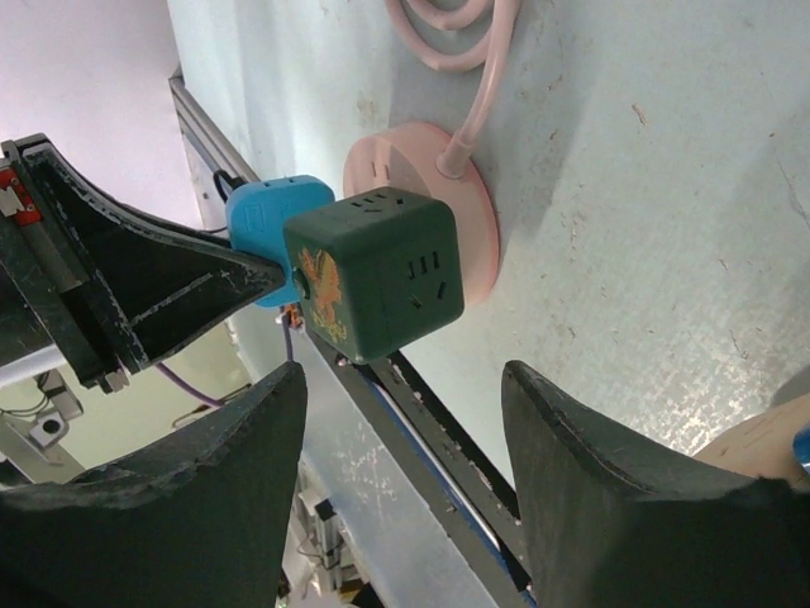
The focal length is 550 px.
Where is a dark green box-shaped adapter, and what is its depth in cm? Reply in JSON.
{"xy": [371, 246], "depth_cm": 20.3}
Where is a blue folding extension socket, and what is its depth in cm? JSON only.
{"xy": [271, 202], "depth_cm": 26.9}
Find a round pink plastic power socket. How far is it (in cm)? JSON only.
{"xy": [394, 155], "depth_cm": 25.0}
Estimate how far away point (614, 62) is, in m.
0.174
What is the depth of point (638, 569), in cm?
6.1
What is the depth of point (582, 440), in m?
0.089
